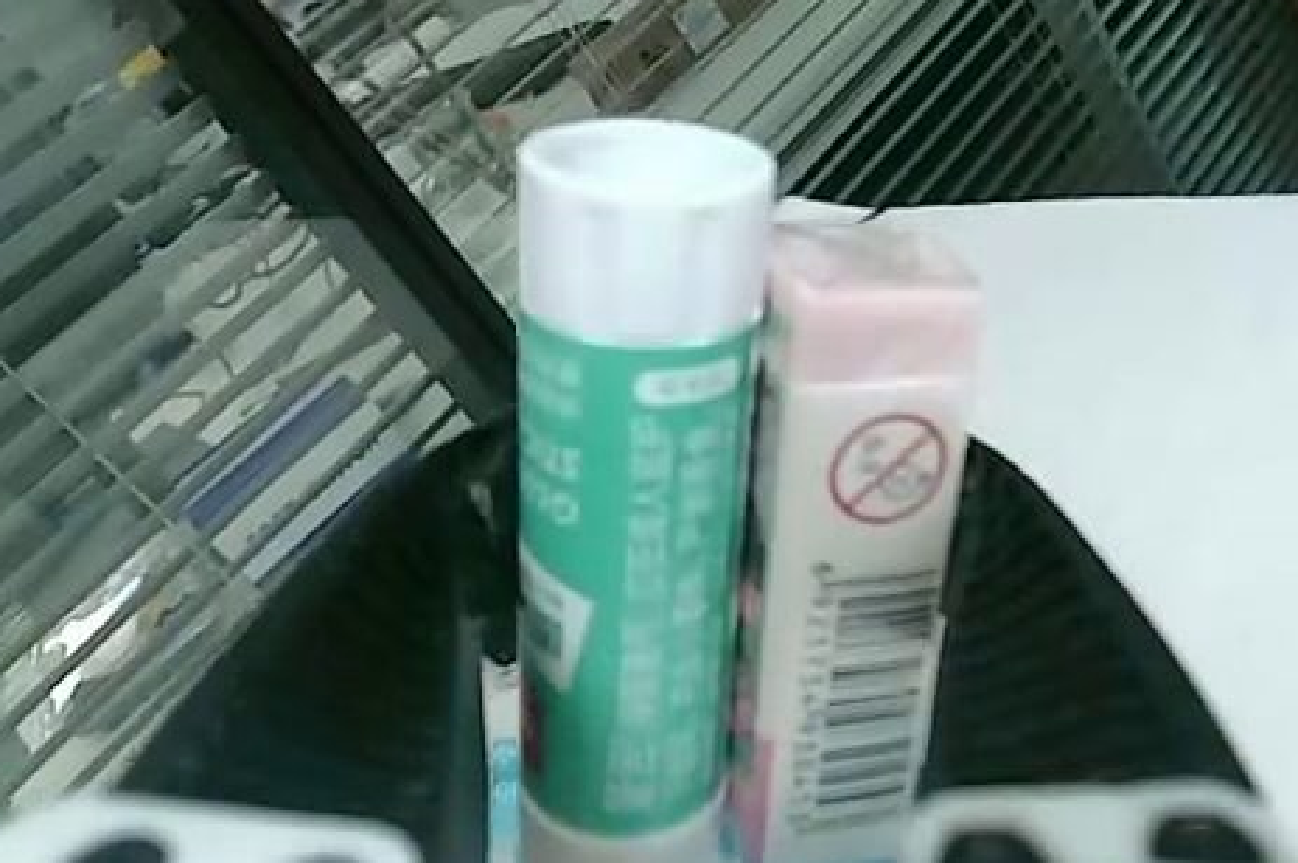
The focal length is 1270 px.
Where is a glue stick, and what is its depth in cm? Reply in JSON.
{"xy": [646, 214], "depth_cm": 10.3}
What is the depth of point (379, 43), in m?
0.68
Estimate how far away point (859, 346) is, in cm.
11.0
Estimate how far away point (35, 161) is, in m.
0.59
